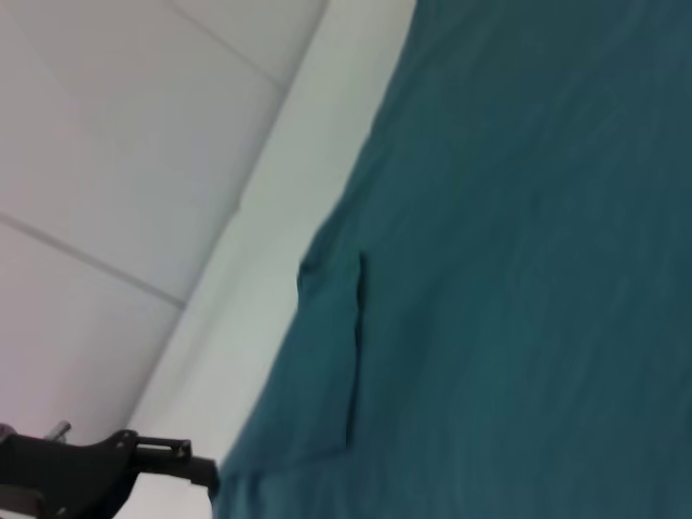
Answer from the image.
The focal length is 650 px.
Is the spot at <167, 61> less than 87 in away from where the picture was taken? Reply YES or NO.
YES

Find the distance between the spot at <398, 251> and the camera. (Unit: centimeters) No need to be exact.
55 cm from the camera.

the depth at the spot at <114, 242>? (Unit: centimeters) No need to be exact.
The depth is 87 cm.

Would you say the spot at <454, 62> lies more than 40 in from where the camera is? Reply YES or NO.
NO

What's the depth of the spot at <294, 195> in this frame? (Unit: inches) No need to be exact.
It's roughly 31 in from the lens.

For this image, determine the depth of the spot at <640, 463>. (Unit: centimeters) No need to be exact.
The camera is 31 cm from the spot at <640, 463>.

